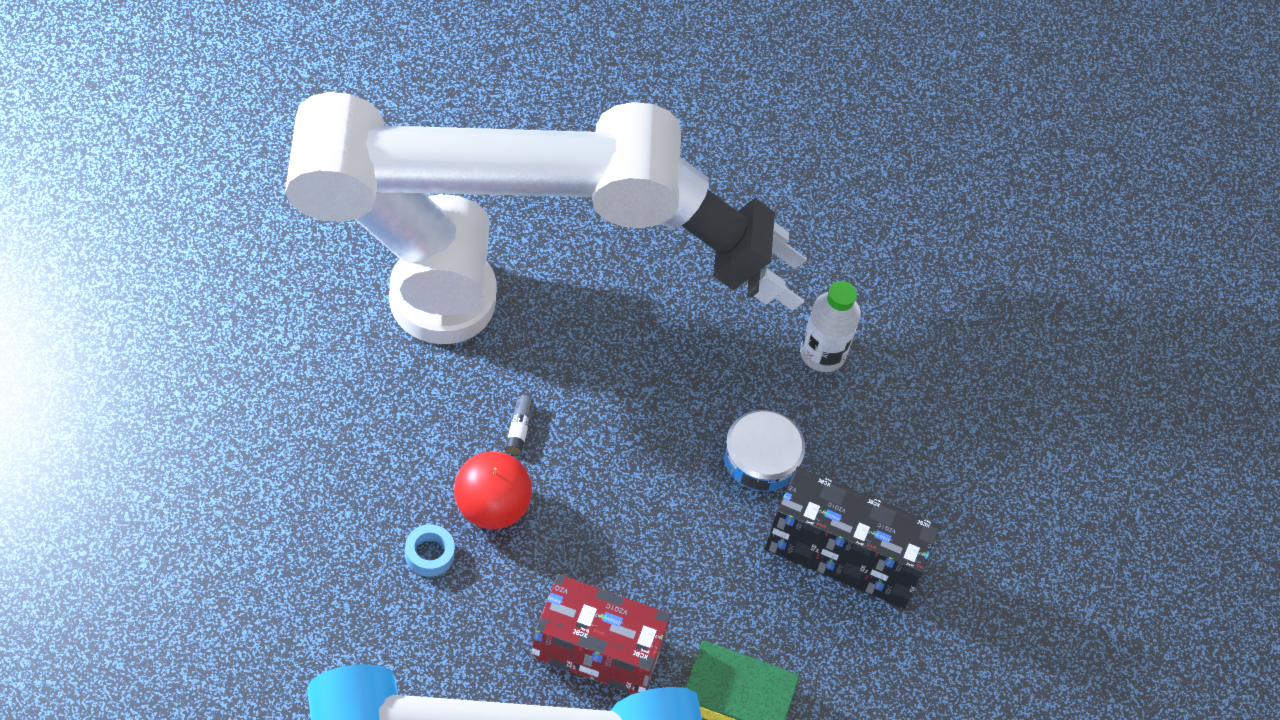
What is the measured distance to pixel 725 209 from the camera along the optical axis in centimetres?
239.2

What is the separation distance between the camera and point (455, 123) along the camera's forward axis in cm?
264.4

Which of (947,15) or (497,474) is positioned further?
(947,15)

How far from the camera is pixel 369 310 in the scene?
98.44 inches

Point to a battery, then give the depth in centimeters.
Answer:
(519, 425), 242.4 centimeters

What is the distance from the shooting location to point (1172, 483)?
2.491m

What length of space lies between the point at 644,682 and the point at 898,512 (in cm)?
31.7

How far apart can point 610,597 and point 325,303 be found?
490 millimetres

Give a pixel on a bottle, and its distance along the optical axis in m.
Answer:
(831, 328), 2.445 m

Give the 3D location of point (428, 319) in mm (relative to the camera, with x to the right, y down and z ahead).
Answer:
(-229, -44, 2461)

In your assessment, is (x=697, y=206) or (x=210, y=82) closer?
(x=697, y=206)

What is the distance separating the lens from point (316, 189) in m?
2.260

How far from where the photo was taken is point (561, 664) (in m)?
2.295

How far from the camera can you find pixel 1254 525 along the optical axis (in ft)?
8.119

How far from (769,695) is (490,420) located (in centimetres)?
43.1

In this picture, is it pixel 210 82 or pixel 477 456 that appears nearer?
pixel 477 456

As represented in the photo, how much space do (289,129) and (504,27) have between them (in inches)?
11.69

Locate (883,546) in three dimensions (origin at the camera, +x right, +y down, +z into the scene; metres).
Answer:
(0.248, 0.190, 2.312)

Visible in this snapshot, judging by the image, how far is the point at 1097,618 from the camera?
2396 millimetres
